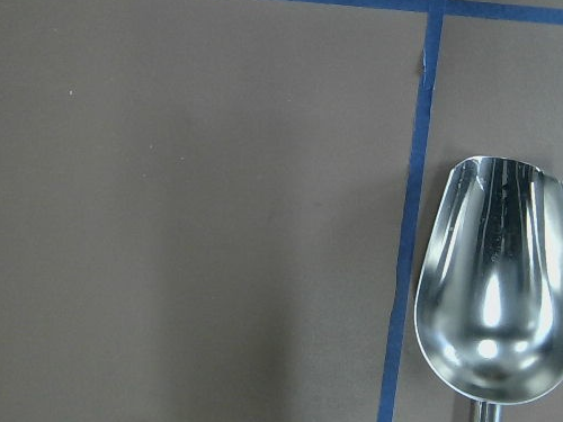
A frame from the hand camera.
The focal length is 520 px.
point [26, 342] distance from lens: 38.3 centimeters
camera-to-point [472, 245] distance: 33.0 centimeters
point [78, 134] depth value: 36.5 centimeters
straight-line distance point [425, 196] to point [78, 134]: 24.1 centimeters
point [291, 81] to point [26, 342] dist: 26.4 centimeters
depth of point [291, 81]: 34.6 centimeters
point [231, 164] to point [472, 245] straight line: 16.7 centimeters
